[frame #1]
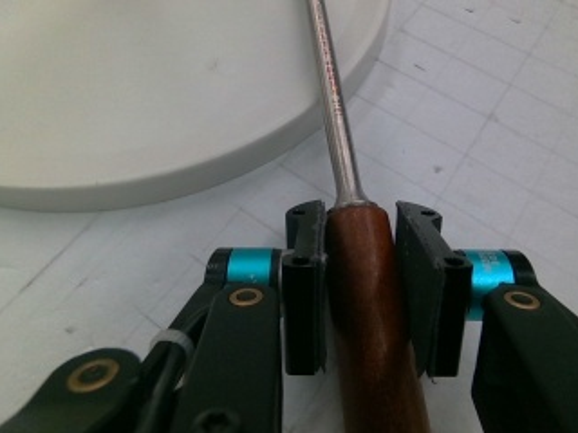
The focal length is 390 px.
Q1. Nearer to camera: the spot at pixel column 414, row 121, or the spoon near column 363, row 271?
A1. the spoon near column 363, row 271

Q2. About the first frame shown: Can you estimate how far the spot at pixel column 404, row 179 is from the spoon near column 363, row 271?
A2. 5.1 centimetres

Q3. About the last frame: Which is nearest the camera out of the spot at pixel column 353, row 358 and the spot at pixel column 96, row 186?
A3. the spot at pixel column 353, row 358

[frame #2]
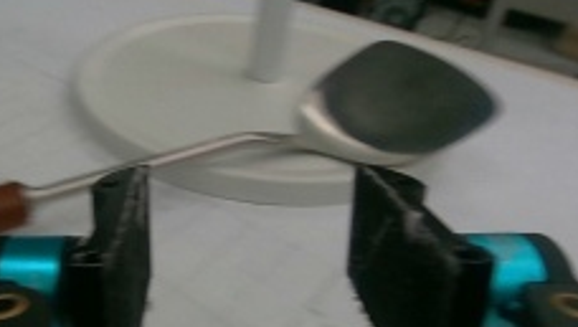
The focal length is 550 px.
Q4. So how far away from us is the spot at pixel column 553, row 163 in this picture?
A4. 30.2 centimetres

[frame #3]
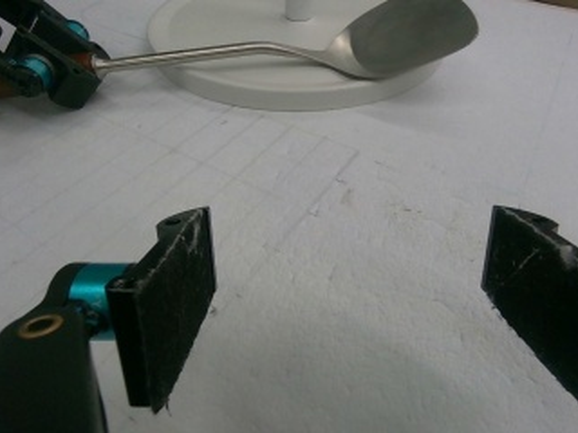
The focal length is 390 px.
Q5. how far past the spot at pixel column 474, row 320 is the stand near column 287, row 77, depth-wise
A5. 9.2 centimetres

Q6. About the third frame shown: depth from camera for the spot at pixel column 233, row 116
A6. 21.5 centimetres

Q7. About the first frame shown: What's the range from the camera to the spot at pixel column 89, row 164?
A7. 11.4 centimetres

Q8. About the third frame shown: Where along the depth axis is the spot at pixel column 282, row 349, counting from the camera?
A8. 12.5 centimetres

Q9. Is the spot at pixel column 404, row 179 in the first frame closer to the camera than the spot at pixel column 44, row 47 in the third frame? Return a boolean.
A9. true

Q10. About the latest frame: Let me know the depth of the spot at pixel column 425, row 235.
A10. 15.4 centimetres

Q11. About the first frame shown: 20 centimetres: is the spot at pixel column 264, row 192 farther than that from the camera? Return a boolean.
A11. false

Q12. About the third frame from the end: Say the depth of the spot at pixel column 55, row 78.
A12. 12.9 centimetres

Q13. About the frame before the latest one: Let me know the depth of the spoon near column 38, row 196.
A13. 19.1 centimetres

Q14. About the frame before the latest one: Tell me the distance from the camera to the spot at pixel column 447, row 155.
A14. 29.2 centimetres

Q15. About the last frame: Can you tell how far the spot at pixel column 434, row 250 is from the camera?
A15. 15.0 centimetres

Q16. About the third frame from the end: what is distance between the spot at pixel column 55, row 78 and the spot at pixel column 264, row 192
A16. 7.5 centimetres

